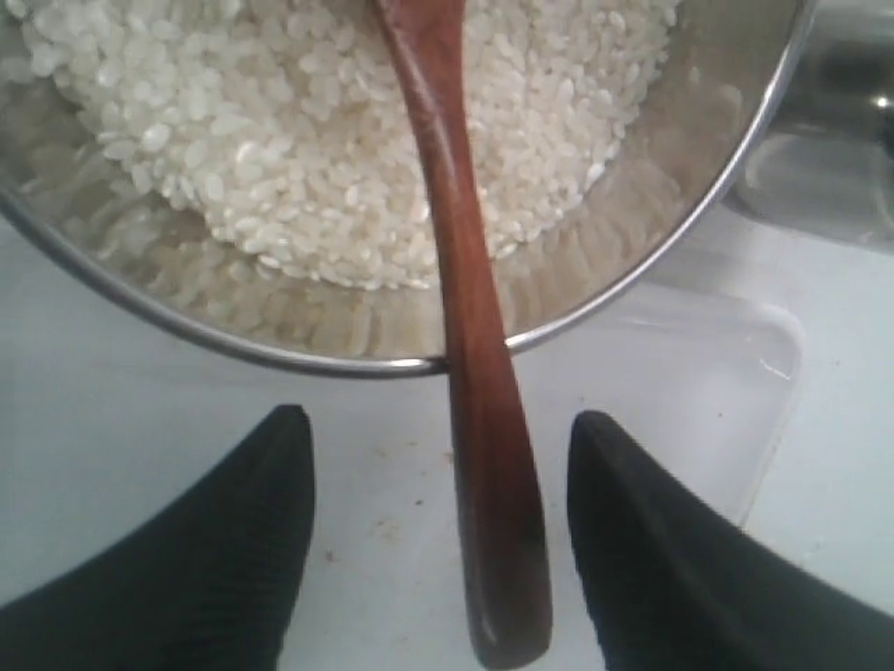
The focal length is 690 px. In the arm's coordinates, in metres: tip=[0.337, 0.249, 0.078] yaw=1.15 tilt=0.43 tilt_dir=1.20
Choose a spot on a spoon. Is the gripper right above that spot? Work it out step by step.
Spoon: at (467, 350)
Going straight down, the gripper lands at: (442, 486)
Gap right in the image ~ 0.000 m
Gap up in the image ~ 0.029 m
Image right, in the arm's axes = (cos(yaw), sin(yaw)) = (cos(1.15), sin(1.15)) = (0.408, 0.913)
Image up, in the arm's axes = (-sin(yaw), cos(yaw)) = (-0.913, 0.408)
Move = gap right * image right + gap up * image up = 0.000 * (0.408, 0.913) + 0.029 * (-0.913, 0.408) = (-0.026, 0.012) m
Target = tip + move = (0.337, 0.249) + (-0.026, 0.012) = (0.311, 0.261) m
Distance to move = sqrt((-0.026)**2 + 0.012**2) = 0.029 m
Lined up (within 0.02 m)? 0.029 >= 0.02, so no
